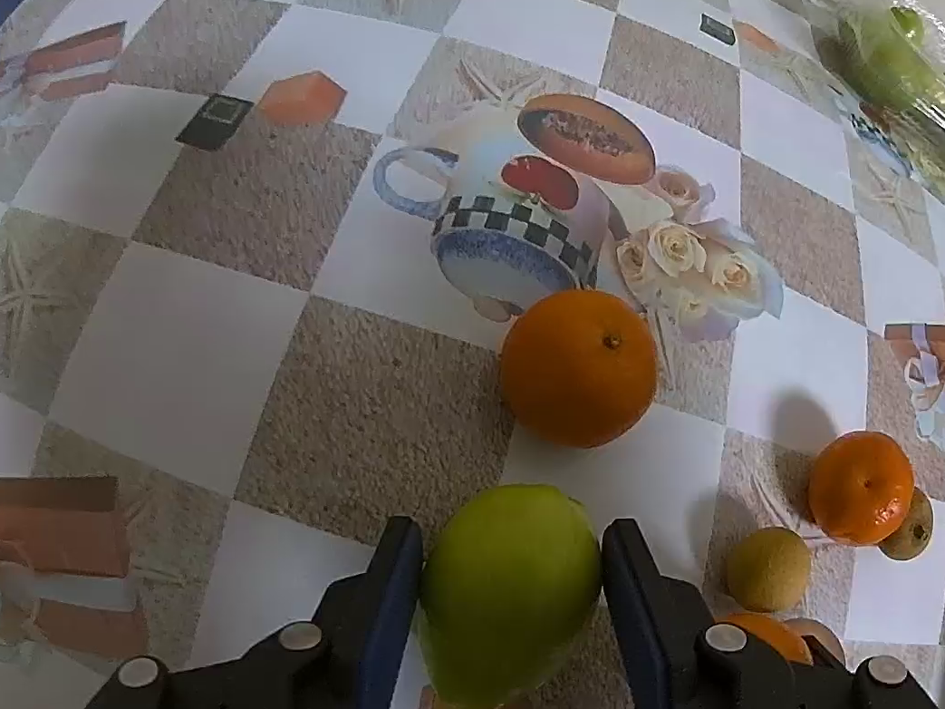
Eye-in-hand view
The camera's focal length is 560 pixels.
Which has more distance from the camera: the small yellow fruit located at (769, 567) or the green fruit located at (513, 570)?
The small yellow fruit.
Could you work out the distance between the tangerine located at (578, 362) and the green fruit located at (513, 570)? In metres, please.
0.05 m.
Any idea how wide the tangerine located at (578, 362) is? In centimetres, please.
4 cm.
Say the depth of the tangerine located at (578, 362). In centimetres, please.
13 cm.
